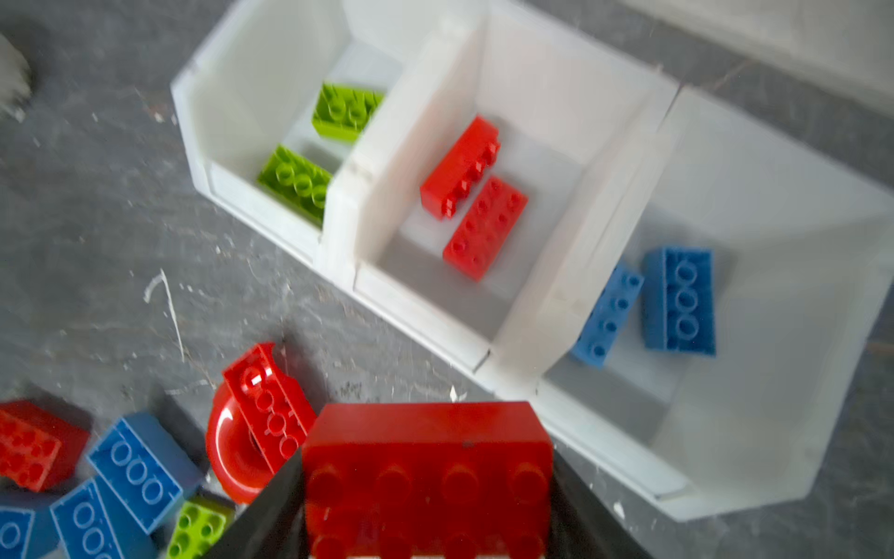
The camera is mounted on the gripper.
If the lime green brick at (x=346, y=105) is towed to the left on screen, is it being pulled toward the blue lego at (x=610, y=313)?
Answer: No
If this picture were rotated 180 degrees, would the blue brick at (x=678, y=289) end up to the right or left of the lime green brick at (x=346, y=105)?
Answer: Left
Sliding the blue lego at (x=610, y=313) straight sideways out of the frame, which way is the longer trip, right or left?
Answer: Left
